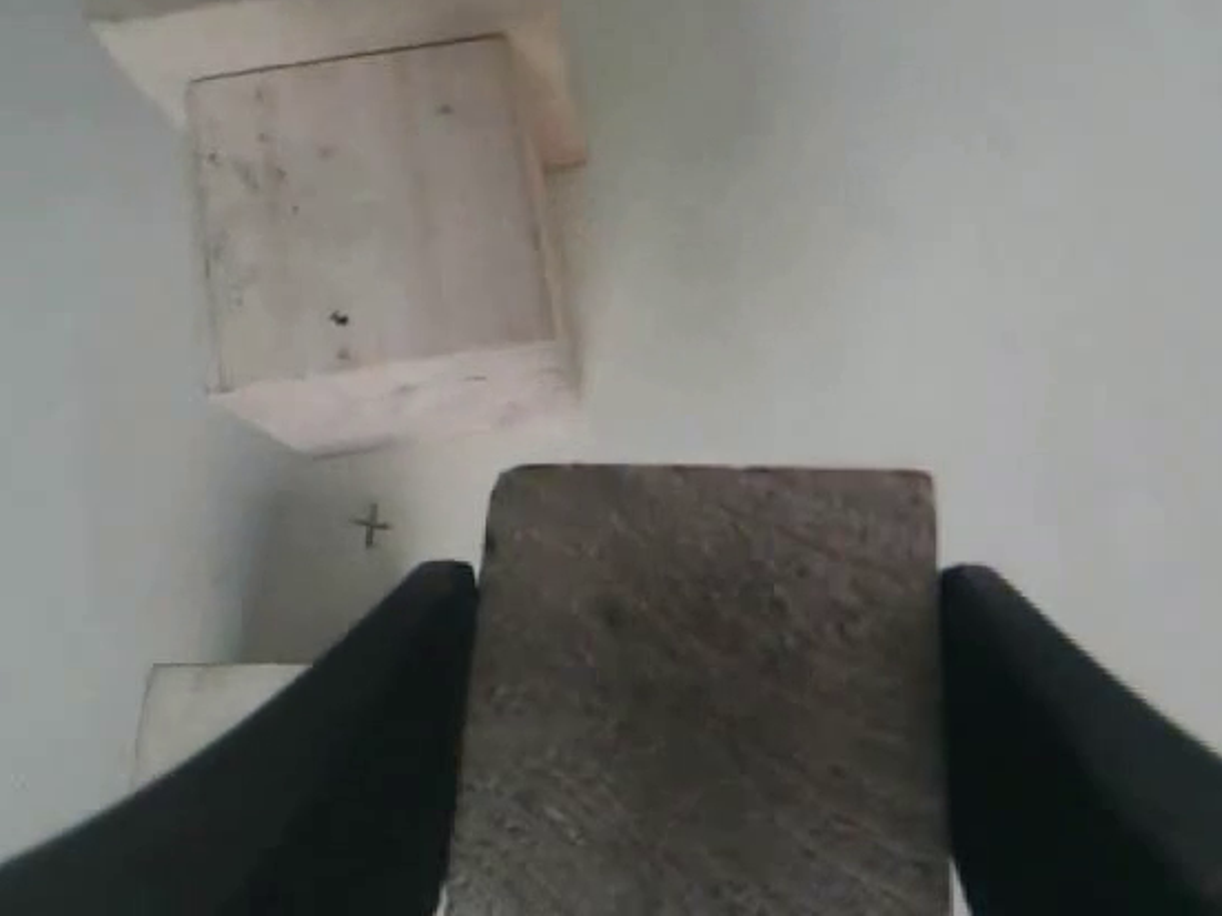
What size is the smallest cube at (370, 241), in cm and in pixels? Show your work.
True span ≈ 7.8 cm
Endpoints: (343, 60), (401, 439)
Span in pixels = √((401 − 343)² + (439 − 60)²) = 383 px
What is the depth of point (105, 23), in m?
0.180
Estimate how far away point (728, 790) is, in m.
0.094
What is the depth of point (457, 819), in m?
0.096
